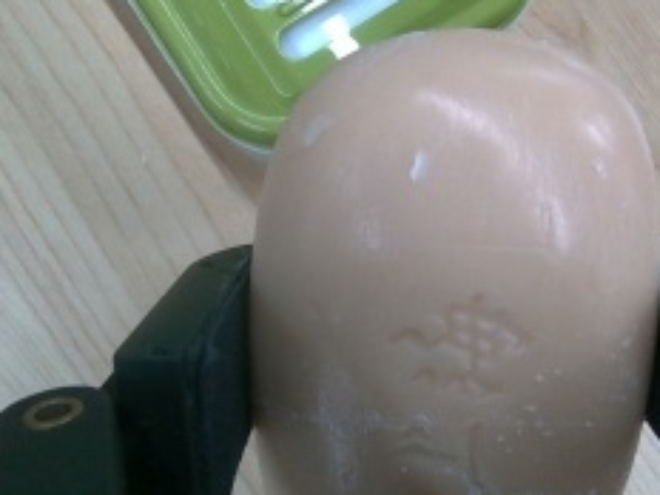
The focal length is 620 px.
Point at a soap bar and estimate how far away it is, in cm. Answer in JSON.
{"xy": [456, 265], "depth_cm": 7.4}
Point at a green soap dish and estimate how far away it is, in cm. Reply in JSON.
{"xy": [260, 4], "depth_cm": 17.6}
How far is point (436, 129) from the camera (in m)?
0.074
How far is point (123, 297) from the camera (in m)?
0.174
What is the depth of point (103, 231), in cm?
17.4
